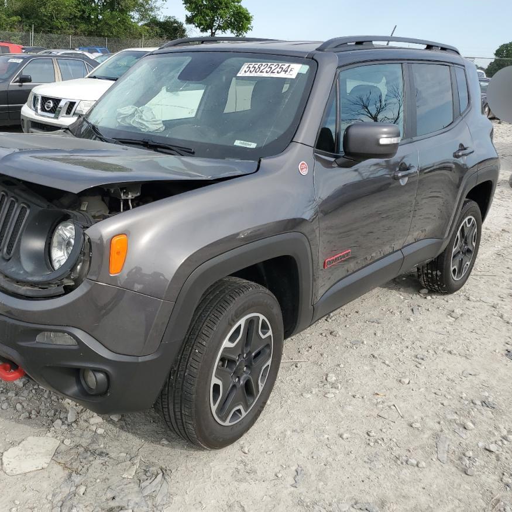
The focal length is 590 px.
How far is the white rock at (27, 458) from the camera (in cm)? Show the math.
Endpoints: (1, 458), (59, 444)
True size ≈ 27.4 cm
Size in pixels = √((59 - 1)² + (458 - 444)²) = 60 px
Depth = focal length · true size / size in pixels = 590 · 27.4 / 60 = 269.4 cm
